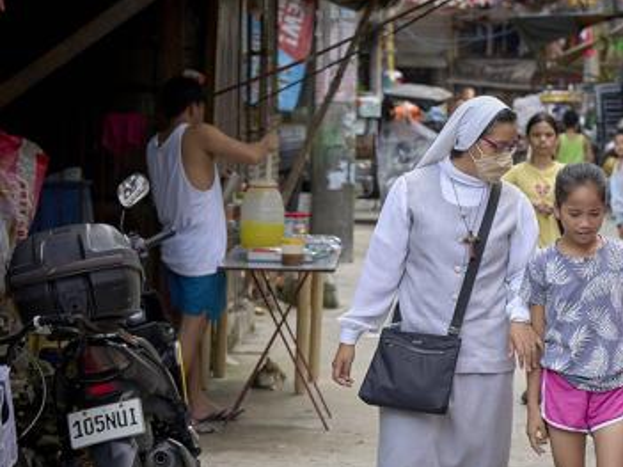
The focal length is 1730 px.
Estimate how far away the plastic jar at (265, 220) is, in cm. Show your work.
Edges: (262, 183), (262, 248)
Actual span ≈ 36.6 cm
Span in the image = 248 − 183 = 65 px
Depth = focal length × actual span / span in the image = 1730 × 36.6 / 65 = 974.1 cm
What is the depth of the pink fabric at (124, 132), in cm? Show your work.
Edges: (101, 132), (147, 132)
Actual span ≈ 27.2 cm
Span in the image = 147 − 101 = 46 px
Depth = focal length × actual span / span in the image = 1730 × 27.2 / 46 = 1023.0 cm
